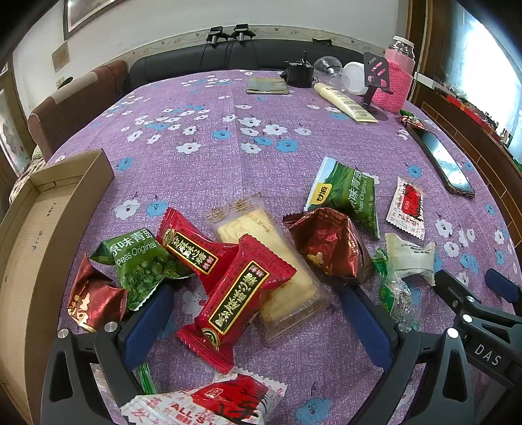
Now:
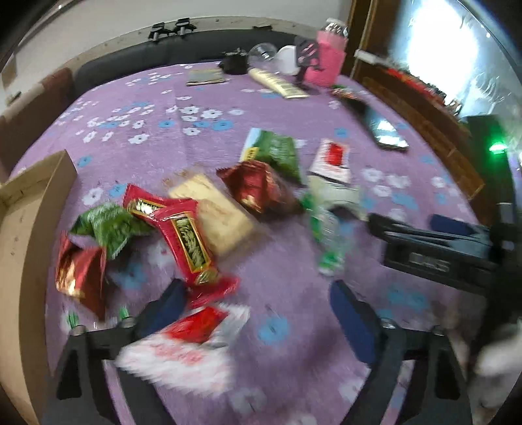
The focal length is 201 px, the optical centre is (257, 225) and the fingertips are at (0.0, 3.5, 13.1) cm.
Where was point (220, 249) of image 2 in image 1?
[274, 317]
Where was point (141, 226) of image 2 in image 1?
[178, 266]
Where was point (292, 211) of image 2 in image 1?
[365, 277]
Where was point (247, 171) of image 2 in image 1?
[321, 222]
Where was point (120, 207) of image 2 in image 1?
[153, 240]
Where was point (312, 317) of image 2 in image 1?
[359, 404]
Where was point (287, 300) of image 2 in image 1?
[336, 381]
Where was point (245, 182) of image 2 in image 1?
[317, 235]
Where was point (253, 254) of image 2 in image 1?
[310, 325]
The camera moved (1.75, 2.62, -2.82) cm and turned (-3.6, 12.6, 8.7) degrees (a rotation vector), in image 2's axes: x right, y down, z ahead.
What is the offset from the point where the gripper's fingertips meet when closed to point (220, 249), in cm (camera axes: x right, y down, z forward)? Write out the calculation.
Match in image 1: (274, 317)
Lens distortion: too large to triangulate
Depth by eye ≈ 12.7 cm
Right of the camera = (x - centre x) · depth / focal length = (220 - 257) · 12.7 / 201 = -2.3 cm
Down from the camera = (y - centre y) · depth / focal length = (249 - 225) · 12.7 / 201 = 1.5 cm
From the fingertips = (right, down, depth) - fingertips = (-2.3, 1.5, 12.7) - (0.0, 3.5, 13.1) = (-2.3, -2.0, -0.4) cm
Is that point where the fingertips would close? no
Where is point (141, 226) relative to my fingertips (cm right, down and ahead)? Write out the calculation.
Match in image 1: (178, 266)
Lens distortion: too large to triangulate
Depth by eye ≈ 12.5 cm
Right of the camera ≈ -8.2 cm
Down from the camera ≈ 0.1 cm
From the fingertips = (right, down, depth) - fingertips = (-8.2, 0.1, 12.5) - (0.0, 3.5, 13.1) = (-8.2, -3.4, -0.6) cm
Is that point where the fingertips would close? no
